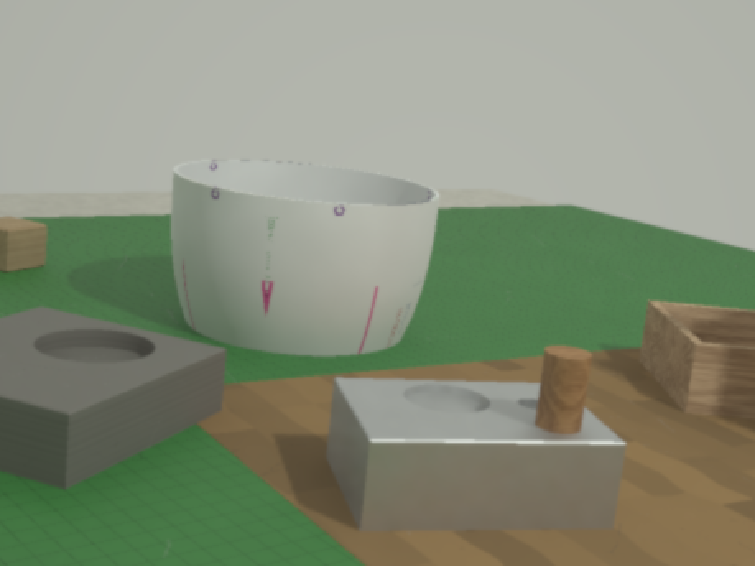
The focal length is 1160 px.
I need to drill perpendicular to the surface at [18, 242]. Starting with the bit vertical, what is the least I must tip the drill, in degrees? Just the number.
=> 90
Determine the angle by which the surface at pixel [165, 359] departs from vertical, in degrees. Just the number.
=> 90
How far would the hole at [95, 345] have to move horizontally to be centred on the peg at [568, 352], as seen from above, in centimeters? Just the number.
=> 18.4
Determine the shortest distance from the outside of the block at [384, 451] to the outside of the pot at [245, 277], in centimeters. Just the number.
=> 12.2
